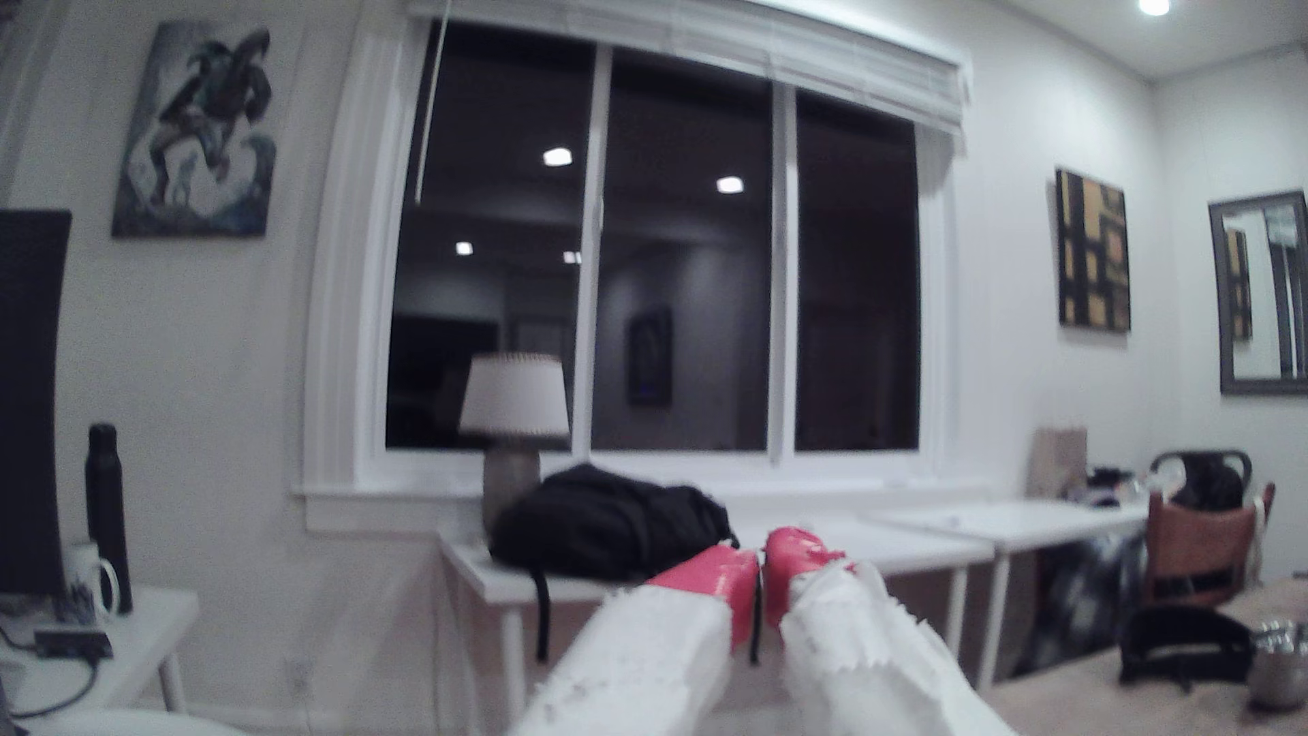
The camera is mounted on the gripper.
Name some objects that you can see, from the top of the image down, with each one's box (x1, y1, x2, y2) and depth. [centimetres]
painting: [112, 20, 299, 237], 140.0 cm
painting: [1057, 170, 1131, 333], 233.7 cm
framed mirror: [1209, 190, 1308, 395], 214.0 cm
painting: [1226, 228, 1253, 341], 223.5 cm
painting: [626, 307, 673, 408], 186.2 cm
table lamp: [459, 353, 570, 539], 139.6 cm
black water bottle: [86, 423, 133, 614], 74.3 cm
brown paper bag: [1026, 427, 1087, 499], 214.1 cm
brown chair: [1142, 483, 1275, 607], 137.7 cm

